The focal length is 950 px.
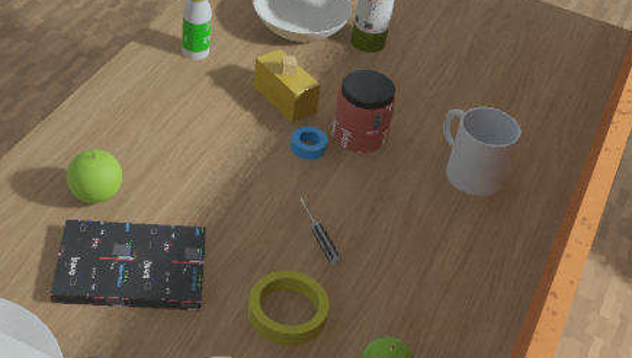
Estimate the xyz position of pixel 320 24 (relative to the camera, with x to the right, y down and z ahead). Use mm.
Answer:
(8, -274, 1674)

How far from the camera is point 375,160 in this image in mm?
1437

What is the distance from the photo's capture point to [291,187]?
1.37 m

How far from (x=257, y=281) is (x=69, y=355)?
250mm

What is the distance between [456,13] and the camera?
175.5cm

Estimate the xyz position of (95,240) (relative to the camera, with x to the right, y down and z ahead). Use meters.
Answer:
(-0.290, 0.081, 1.232)

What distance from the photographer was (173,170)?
136.8 cm

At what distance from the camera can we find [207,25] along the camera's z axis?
1.53 meters

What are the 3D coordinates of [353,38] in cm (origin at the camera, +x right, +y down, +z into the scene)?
(6.5, -24.2, 163.7)

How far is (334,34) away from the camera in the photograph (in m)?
1.66

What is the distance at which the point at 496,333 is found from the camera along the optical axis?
1225mm

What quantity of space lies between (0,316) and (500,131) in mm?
753

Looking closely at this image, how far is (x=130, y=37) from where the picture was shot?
2.74m

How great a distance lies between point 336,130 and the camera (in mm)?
1439
